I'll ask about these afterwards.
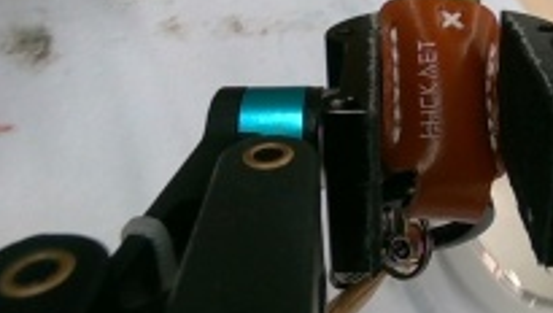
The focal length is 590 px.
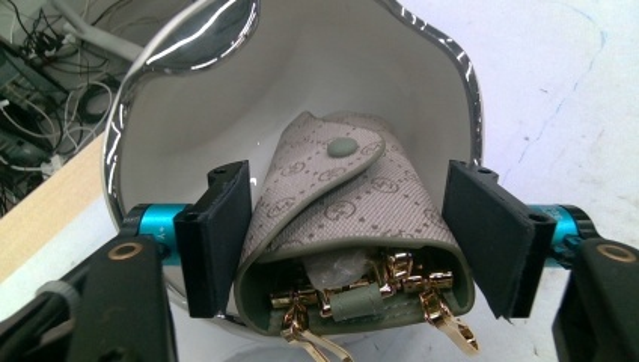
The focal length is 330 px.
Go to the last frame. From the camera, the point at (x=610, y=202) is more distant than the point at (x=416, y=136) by 1.4 in.
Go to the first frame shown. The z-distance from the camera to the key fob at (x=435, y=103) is 4.2 in.
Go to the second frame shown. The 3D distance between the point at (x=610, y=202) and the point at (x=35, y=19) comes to 83.5 in.
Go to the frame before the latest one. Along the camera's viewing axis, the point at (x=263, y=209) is 2.6 in out.
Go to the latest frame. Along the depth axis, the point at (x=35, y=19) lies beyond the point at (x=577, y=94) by 51.2 in.
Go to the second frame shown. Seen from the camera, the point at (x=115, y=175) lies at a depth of 4.1 in.
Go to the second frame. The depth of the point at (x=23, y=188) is 44.0 in.
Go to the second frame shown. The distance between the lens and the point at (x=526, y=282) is 2.7 in.
